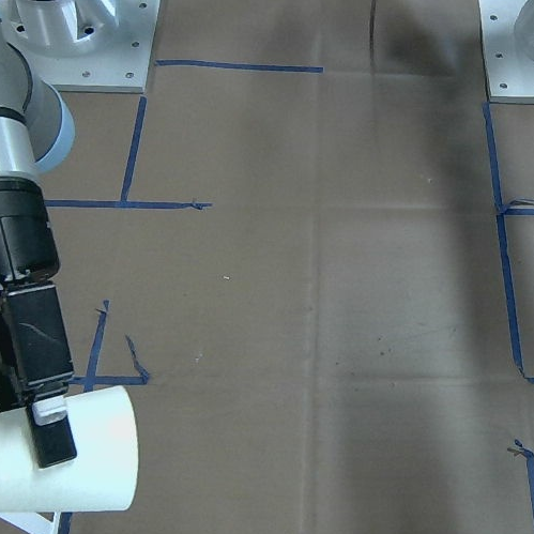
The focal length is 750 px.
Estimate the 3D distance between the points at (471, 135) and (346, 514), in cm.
54.2
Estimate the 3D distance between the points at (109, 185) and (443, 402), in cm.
51.7
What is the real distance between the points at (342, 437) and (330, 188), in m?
0.335
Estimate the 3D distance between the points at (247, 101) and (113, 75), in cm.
19.1
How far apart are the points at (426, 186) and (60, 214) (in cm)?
47.4
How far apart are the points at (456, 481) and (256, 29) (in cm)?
72.4
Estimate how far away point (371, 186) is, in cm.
99.3
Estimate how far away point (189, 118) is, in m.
1.038
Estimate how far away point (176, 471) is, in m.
0.798
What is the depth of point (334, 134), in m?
1.034
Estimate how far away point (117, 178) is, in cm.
98.3
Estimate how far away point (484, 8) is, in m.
1.154
